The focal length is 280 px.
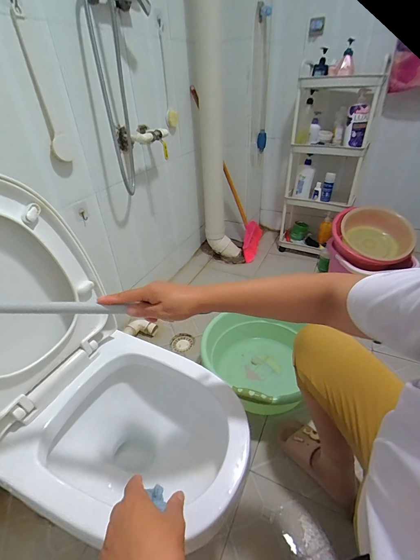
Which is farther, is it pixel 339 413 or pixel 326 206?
pixel 326 206

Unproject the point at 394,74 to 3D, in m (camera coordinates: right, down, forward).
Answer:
(0.817, -0.910, 1.258)

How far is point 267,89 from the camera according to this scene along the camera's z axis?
1346 mm

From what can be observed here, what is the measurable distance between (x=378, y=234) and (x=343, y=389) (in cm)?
93.2

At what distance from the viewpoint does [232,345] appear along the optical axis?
1.099m

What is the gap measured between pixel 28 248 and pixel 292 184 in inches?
53.13

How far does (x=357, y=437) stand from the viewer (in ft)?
1.843

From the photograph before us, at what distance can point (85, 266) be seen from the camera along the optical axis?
0.606m

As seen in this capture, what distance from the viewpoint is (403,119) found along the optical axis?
1.378 meters

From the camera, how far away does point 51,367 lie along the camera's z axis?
1.864ft

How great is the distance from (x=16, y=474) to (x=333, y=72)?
1.745 metres

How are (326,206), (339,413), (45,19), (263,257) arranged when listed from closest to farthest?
(339,413)
(45,19)
(326,206)
(263,257)

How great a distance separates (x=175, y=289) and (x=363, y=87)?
4.883 feet

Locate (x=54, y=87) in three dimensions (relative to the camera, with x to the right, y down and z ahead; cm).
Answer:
(-41.8, -52.0, 76.5)

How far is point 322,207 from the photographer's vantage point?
1.486 meters

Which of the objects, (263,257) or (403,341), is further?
(263,257)

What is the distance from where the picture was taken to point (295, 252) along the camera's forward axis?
5.446 ft

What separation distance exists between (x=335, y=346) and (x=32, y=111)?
941 millimetres

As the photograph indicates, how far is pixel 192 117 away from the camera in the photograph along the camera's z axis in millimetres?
1315

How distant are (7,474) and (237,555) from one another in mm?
525

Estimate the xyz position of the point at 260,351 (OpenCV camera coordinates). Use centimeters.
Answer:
(19.3, 27.5, 108.6)

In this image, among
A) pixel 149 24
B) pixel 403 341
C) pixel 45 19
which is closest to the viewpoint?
pixel 403 341

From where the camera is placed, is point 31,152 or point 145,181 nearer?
point 31,152
